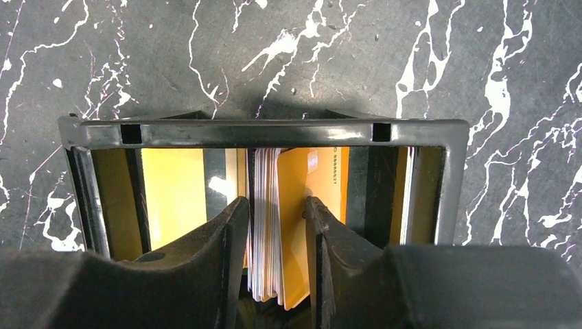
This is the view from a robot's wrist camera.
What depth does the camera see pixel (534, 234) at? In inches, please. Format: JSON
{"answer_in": 8.5}
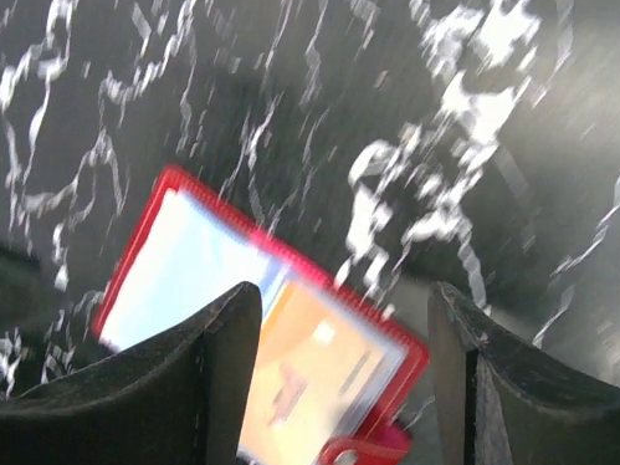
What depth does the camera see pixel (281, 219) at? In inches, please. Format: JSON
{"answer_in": 10.1}
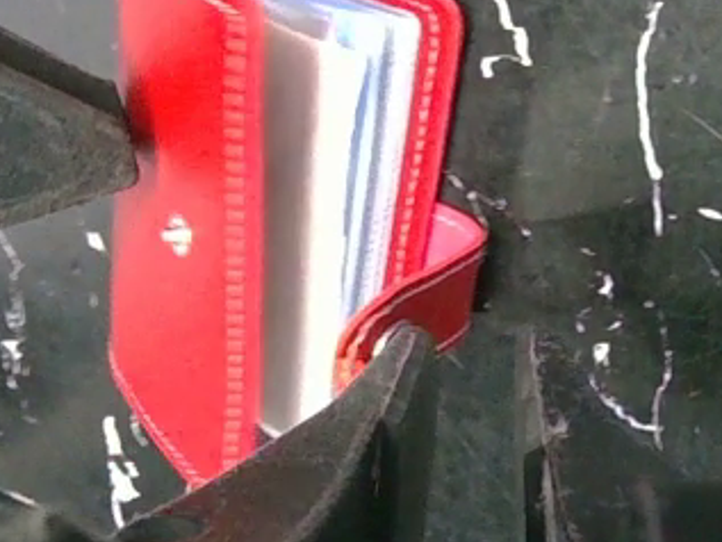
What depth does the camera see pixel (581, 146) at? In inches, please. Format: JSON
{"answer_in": 6.8}
